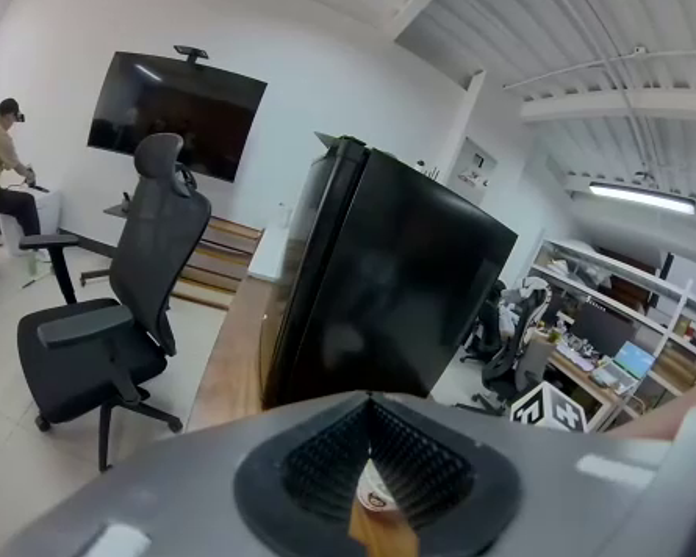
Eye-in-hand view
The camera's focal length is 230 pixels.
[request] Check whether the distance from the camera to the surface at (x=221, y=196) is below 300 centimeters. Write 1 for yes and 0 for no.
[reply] 1
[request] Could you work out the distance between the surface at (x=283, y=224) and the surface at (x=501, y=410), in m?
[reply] Looks like 2.256 meters.
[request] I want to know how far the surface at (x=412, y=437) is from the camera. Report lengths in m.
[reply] Its depth is about 0.077 meters.
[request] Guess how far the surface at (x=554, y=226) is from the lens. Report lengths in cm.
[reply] Close to 270.4 centimeters.
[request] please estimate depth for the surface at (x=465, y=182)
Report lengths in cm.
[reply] It's roughly 199.3 centimeters from the lens.
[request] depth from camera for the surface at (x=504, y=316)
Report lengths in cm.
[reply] The depth is 210.2 centimeters.
